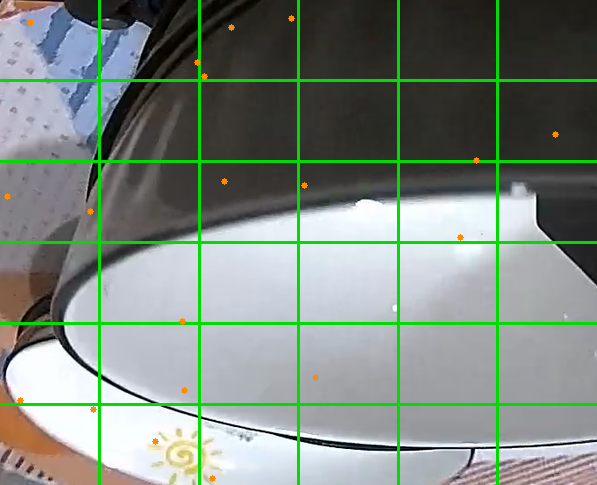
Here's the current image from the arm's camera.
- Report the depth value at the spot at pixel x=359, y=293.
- 0.14 metres
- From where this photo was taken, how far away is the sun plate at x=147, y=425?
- 0.33 metres
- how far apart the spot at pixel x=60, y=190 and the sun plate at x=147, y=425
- 0.15 metres
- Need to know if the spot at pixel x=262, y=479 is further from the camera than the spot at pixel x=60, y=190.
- Yep
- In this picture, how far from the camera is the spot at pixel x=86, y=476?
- 0.55 metres
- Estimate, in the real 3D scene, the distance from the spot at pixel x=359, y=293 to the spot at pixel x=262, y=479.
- 0.24 metres
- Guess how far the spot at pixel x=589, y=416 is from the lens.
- 0.13 metres
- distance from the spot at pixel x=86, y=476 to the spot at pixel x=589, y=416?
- 0.52 metres
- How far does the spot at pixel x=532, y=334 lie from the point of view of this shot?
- 0.14 metres
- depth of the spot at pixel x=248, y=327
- 0.13 metres
